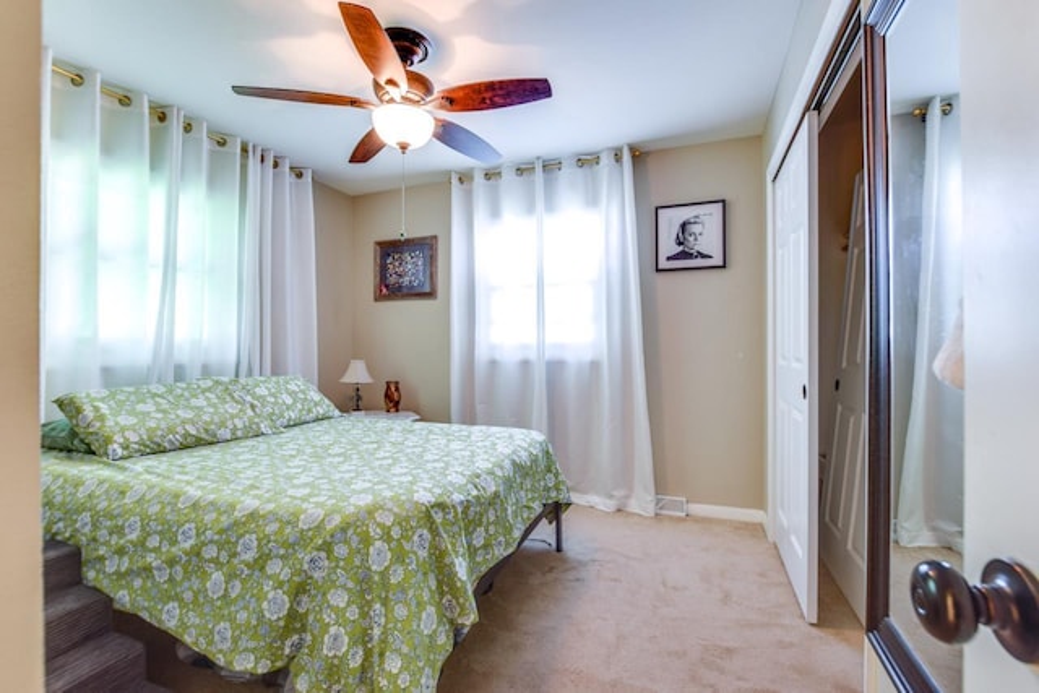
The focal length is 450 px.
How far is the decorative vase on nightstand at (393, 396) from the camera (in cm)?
367.6
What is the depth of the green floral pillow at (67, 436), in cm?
199.9
